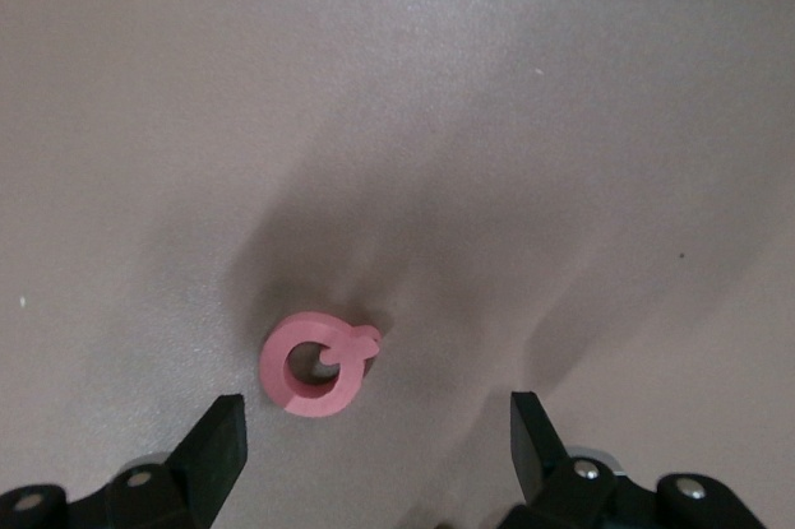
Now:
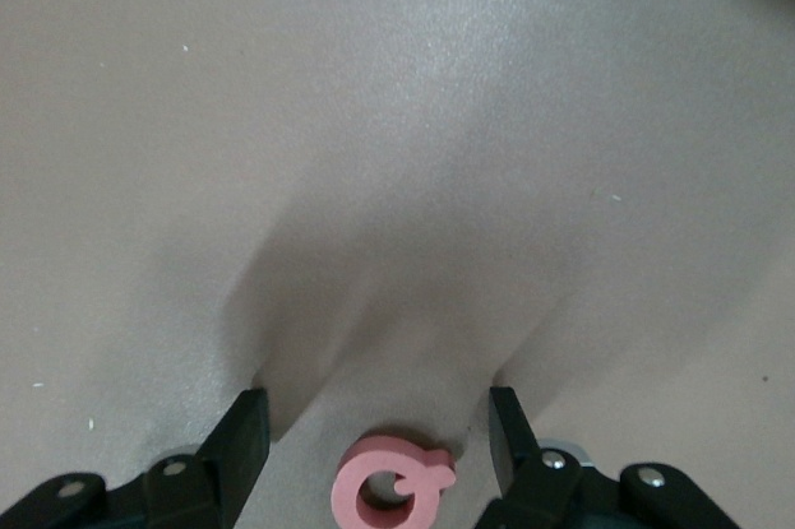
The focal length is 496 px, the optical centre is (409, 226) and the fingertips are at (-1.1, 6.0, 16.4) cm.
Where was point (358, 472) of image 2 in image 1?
[285, 342]
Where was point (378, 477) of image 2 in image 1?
[306, 350]
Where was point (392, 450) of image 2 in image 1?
[318, 322]
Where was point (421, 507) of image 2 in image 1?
[346, 377]
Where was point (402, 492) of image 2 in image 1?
[328, 363]
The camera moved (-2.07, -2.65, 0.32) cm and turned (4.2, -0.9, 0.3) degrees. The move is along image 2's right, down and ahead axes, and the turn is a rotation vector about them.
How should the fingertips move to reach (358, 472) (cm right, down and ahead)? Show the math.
Same point in image 1: (285, 342)
Lens distortion: small
Corrected for the turn = (285, 342) rotated by (-4.2, 0.9, -0.3) degrees = (292, 381)
Parallax in y = 381 - 472 = -91 px
Pixels from centre = 381 - 226 = 155 px
Depth = (focal length * move down - pixels from centre * move ahead) / parallax = (496 * (-2.65) - 155 * 0.32) / (-91) = (-1314.4 - 49.6) / (-91) = -1364 / (-91) = 15.0 cm
Right of the camera = (x - centre x) * depth / focal length = (358 - 409) * 15.0 / 496 = -1.5 cm
Down from the camera = (y - centre y) * depth / focal length = (472 - 226) * 15.0 / 496 = 7.4 cm
From the fingertips = (right, down, depth) - fingertips = (-1.5, 7.4, 15.0) - (-1.1, 6.0, 16.4) = (-0.4, 1.4, -1.4) cm
Between the fingers? maybe
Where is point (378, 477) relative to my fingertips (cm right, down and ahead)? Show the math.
Same point in image 1: (306, 350)
Lens distortion: small
Corrected for the turn = (306, 350) rotated by (-4.2, 0.9, -0.3) degrees = (313, 389)
Parallax in y = 389 - 477 = -88 px
Pixels from centre = 389 - 226 = 163 px
Depth = (focal length * move down - pixels from centre * move ahead) / parallax = (496 * (-2.65) - 163 * 0.32) / (-88) = (-1314.4 - 52.16) / (-88) = -1366.56 / (-88) = 15.5 cm
Right of the camera = (x - centre x) * depth / focal length = (378 - 409) * 15.5 / 496 = -1.0 cm
Down from the camera = (y - centre y) * depth / focal length = (477 - 226) * 15.5 / 496 = 7.8 cm
From the fingertips = (right, down, depth) - fingertips = (-1.0, 7.8, 15.5) - (-1.1, 6.0, 16.4) = (0.1, 1.8, -0.9) cm
Between the fingers? no
